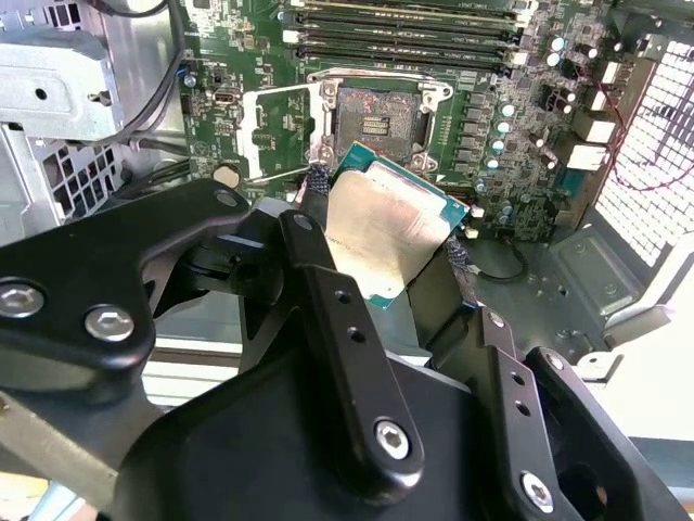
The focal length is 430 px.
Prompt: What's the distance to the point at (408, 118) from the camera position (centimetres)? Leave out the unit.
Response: 31.2

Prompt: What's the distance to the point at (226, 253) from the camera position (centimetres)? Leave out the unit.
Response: 10.1

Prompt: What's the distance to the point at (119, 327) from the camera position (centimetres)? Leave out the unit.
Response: 6.2

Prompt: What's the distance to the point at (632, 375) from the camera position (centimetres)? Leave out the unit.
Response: 25.2

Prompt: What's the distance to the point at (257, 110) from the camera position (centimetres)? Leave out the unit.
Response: 31.4

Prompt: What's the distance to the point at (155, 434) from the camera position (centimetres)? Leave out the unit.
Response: 5.5

